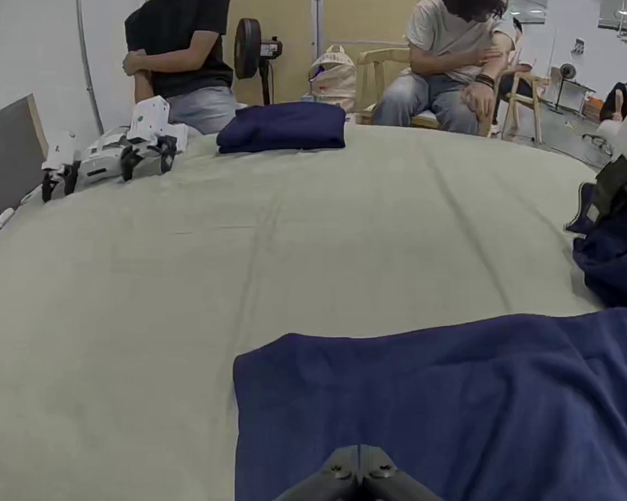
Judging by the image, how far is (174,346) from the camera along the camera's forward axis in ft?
0.945

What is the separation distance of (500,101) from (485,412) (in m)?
3.263

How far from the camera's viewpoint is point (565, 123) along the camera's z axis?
379.5 centimetres

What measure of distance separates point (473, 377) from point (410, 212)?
285 millimetres

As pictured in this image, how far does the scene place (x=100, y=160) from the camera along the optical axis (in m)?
0.766

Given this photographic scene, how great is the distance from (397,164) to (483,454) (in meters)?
0.554

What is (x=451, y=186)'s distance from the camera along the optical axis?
0.528m

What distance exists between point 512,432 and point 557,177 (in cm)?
71.6

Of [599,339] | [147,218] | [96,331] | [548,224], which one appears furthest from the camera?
[147,218]

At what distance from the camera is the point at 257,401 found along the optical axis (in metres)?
0.223

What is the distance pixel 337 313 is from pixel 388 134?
651mm

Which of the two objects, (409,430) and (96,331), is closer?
(409,430)

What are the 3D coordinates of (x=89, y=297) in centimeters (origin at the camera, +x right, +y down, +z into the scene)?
(-31.3, 4.8, 36.8)

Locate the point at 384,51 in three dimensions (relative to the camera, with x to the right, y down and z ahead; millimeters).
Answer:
(287, -937, 1265)

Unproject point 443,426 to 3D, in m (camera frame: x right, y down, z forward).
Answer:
(0.093, 0.127, 0.189)

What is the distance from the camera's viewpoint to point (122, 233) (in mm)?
498

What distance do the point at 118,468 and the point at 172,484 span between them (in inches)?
2.27

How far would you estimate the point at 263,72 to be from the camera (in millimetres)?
1572

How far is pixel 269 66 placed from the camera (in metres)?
1.570

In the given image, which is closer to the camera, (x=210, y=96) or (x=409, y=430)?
(x=409, y=430)

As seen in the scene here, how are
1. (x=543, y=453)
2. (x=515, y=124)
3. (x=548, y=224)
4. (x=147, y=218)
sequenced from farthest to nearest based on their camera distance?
(x=515, y=124), (x=147, y=218), (x=548, y=224), (x=543, y=453)

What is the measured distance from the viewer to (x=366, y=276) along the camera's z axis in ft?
1.126

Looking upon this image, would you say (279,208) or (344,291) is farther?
(279,208)
